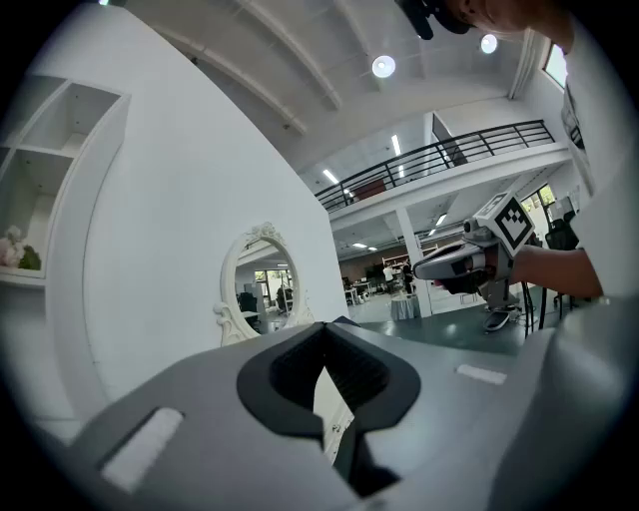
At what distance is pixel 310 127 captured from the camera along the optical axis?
133.68 inches

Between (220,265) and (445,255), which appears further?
(220,265)

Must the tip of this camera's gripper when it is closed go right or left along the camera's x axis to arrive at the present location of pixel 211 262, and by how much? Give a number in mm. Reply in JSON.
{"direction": "left", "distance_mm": 509}

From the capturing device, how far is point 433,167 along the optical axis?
2771mm

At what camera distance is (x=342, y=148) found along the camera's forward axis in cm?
392.4

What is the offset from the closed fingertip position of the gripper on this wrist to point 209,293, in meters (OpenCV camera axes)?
(-0.497, 0.123, 0.452)

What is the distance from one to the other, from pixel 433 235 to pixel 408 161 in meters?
3.01

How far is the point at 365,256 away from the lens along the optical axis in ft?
21.76

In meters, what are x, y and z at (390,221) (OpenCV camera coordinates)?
(1.840, -0.863, 3.713)

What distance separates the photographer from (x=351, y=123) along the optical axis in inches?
130.56

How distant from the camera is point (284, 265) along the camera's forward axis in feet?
3.33

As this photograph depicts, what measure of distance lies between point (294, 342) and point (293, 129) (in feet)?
15.91

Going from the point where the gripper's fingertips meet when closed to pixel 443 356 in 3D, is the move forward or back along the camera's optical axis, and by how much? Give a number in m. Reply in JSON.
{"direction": "back", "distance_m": 0.059}

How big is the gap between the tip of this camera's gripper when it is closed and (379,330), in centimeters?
304.9

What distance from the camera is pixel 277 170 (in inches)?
46.31

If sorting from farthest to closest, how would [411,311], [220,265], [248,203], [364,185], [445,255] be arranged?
[364,185] → [411,311] → [248,203] → [220,265] → [445,255]

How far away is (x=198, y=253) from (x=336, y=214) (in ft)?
11.11

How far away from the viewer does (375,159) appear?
167.59 inches

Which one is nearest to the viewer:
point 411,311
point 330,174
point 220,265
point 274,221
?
point 220,265

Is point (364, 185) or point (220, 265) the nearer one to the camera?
point (220, 265)

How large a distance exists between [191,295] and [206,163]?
2.279 feet

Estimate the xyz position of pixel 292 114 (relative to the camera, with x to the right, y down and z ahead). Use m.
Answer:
(-0.753, -3.653, 3.067)

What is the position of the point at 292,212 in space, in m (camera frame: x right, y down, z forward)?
(-0.240, -0.349, 1.220)

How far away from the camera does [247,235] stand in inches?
29.47

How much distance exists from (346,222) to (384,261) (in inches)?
144.88

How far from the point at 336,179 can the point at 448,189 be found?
3.56 m

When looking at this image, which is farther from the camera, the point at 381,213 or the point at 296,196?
the point at 381,213
